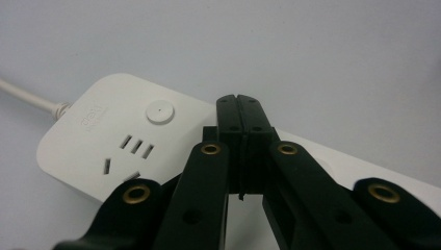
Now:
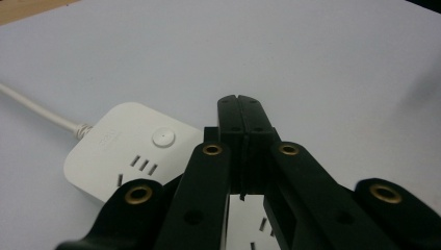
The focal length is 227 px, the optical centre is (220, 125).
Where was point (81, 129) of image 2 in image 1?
[61, 108]
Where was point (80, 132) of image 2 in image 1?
[60, 112]
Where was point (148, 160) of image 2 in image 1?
[142, 141]
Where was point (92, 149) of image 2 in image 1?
[72, 130]
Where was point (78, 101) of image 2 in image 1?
[61, 80]
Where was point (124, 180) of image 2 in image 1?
[112, 166]
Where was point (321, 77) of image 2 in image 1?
[342, 41]
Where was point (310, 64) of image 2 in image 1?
[327, 27]
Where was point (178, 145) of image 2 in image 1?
[178, 121]
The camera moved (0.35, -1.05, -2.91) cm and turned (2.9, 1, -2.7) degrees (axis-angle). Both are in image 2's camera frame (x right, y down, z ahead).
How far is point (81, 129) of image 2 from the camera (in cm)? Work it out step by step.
Match in image 1: (61, 108)
Lens distortion: small
Corrected for the turn = (61, 108) rotated by (-2.9, -1, 2.7) degrees = (56, 112)
Disparity in x = 56 − 81 = -25 px
Pixels from centre = 56 − 220 = -164 px
Depth = (focal length × move right − pixels from centre × move ahead) / disparity = (227 × 0.35 − (-164) × (-2.91)) / (-25) = (79.45 − 477.24) / (-25) = -397.79 / (-25) = 15.9 cm
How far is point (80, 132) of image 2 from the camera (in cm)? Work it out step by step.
Match in image 1: (60, 112)
Lens distortion: small
Corrected for the turn = (60, 112) rotated by (-2.9, -1, 2.7) degrees = (55, 116)
Disparity in x = 55 − 80 = -25 px
Pixels from centre = 55 − 220 = -165 px
Depth = (focal length × move right − pixels from centre × move ahead) / disparity = (227 × 0.35 − (-165) × (-2.91)) / (-25) = (79.45 − 480.15) / (-25) = -400.7 / (-25) = 16.0 cm
